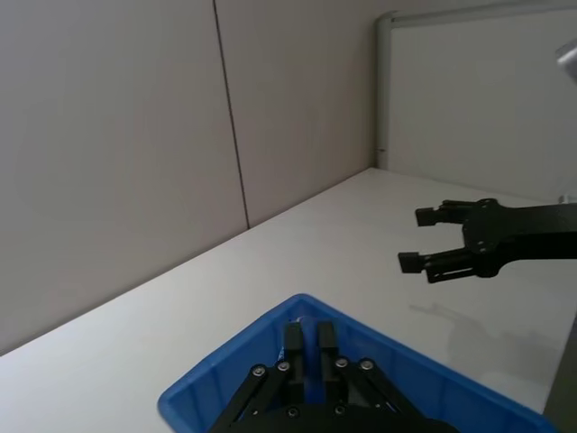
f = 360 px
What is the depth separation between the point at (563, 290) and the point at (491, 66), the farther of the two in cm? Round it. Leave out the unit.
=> 20
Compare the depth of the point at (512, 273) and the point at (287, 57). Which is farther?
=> point at (287, 57)
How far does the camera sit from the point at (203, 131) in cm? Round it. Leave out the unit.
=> 55
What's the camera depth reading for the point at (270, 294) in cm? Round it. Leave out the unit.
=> 49
